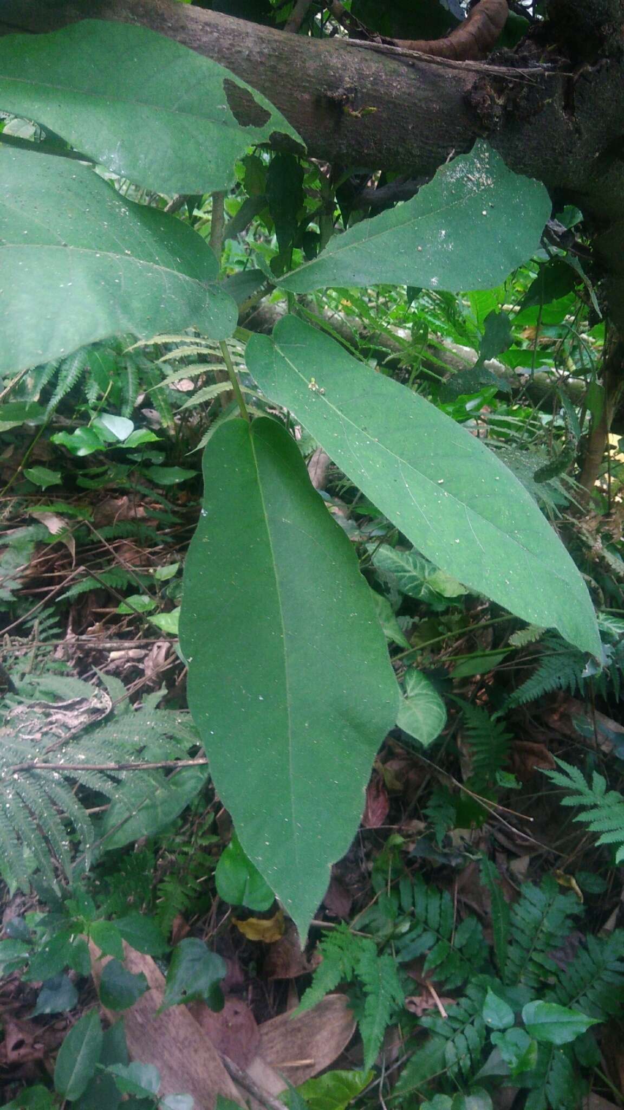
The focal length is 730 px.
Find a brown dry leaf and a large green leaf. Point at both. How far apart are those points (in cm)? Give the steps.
Brown dry leaf: at (302, 1044), depth ≈ 72.7 cm
Large green leaf: at (282, 663), depth ≈ 41.5 cm
Offset across the image ≈ 42.4 cm
Depth offset = 72.7 − 41.5 = 31.2 cm
Distance = √(offset across the image² + depth offset²) = √(42.4² + 31.2²) = 52.6 cm
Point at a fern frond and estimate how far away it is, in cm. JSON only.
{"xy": [376, 997], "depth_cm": 70.9}
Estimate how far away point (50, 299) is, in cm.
35.2
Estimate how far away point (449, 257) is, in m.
0.461
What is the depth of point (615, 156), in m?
0.630
